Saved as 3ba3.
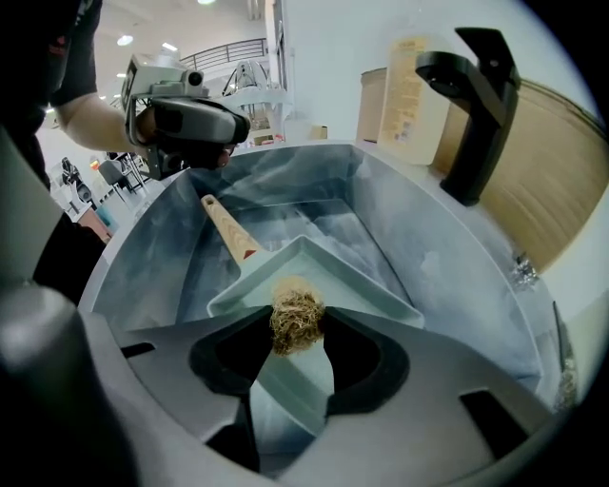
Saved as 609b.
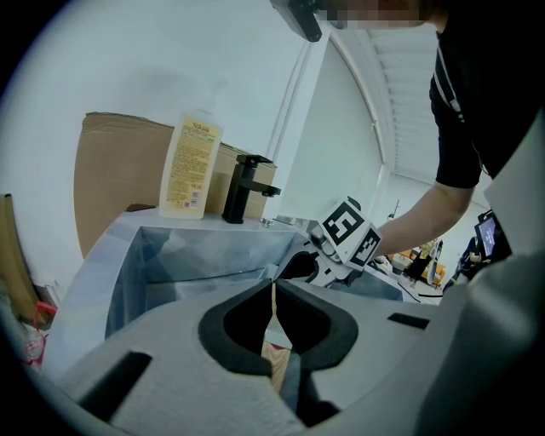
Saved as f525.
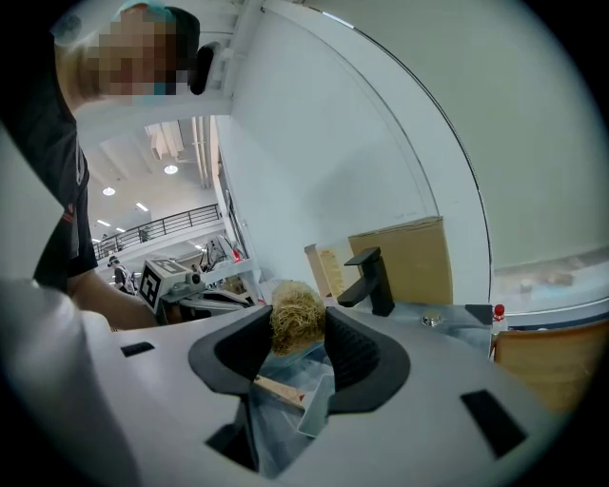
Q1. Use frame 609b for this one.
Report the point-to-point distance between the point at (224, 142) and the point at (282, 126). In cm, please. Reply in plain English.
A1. Best guess: 23.7 centimeters.

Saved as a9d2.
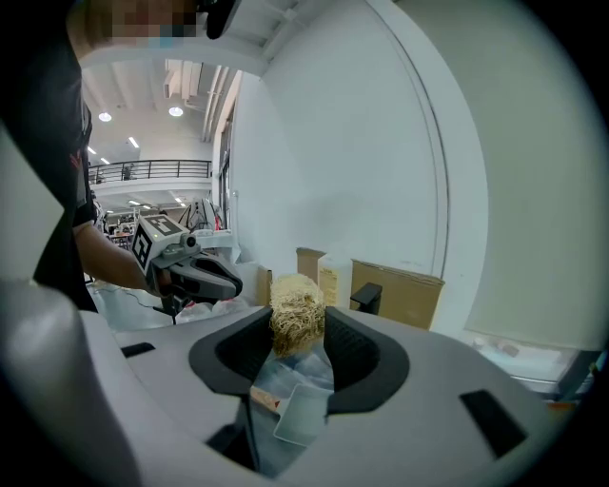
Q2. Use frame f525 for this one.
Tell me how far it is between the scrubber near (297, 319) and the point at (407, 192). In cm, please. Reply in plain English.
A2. roughly 37.3 centimeters

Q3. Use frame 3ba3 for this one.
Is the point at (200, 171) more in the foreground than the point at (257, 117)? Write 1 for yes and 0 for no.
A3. 1

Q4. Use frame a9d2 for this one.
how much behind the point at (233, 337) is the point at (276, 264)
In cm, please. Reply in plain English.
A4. by 91.6 centimeters

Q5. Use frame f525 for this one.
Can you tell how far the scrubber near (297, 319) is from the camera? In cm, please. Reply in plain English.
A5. It's 8.9 centimeters away.

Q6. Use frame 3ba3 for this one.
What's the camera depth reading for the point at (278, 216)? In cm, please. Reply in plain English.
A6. Close to 30.3 centimeters.

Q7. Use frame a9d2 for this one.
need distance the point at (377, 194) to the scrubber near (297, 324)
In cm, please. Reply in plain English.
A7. Best guess: 43.5 centimeters.

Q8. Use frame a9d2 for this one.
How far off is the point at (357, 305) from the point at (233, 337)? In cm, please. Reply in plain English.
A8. Roughly 46.2 centimeters.

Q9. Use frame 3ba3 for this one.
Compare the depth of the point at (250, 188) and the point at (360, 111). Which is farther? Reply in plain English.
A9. The point at (360, 111), I'd say.

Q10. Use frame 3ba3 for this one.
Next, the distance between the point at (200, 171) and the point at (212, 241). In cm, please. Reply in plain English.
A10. The distance is about 14.2 centimeters.

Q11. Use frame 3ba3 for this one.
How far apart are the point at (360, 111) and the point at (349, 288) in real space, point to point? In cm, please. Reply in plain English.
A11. That's roughly 56.0 centimeters.

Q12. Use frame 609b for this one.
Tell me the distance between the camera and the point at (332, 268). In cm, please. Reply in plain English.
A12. Roughly 18.0 centimeters.

